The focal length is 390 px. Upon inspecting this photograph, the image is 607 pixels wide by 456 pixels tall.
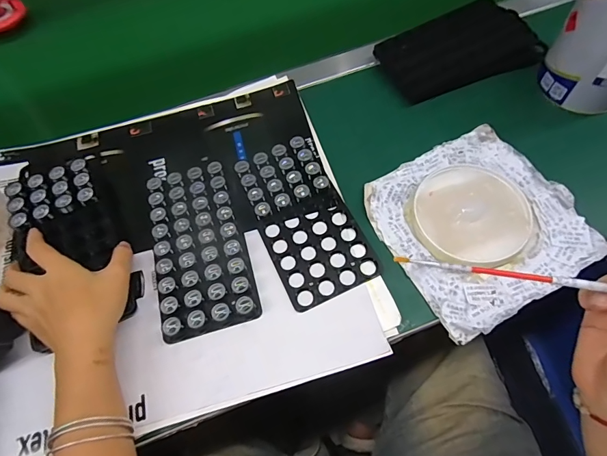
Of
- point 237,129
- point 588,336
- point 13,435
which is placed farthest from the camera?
point 237,129

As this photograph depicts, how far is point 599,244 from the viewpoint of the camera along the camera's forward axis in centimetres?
40.0

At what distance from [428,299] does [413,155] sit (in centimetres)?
17.8

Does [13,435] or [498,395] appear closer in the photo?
[13,435]

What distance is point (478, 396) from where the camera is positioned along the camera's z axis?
50.4cm

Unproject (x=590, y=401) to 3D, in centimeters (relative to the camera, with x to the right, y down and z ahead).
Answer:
(23.0, 13.9, 31.2)

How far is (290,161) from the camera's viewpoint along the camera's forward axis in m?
0.46

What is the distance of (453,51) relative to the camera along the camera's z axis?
1.648 ft

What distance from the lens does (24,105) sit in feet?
2.94

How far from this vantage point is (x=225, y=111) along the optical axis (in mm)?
515

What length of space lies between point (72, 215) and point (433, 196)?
0.39 m

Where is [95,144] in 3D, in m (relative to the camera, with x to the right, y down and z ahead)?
(-0.271, -0.108, 0.507)

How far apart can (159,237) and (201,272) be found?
0.219ft

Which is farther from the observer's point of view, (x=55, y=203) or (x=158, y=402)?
(x=55, y=203)

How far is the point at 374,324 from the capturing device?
37.6 centimetres

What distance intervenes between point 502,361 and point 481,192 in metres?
0.64

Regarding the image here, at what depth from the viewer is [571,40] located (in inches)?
17.42

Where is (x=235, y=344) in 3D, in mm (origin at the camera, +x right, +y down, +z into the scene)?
(-67, 114, 381)

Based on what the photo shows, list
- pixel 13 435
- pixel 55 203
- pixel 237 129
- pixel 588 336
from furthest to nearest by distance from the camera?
pixel 237 129, pixel 55 203, pixel 13 435, pixel 588 336

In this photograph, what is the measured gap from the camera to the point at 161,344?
0.38m

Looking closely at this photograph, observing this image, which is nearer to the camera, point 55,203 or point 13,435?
point 13,435

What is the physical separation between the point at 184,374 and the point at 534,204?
409mm

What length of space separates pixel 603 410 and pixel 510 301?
0.361 feet
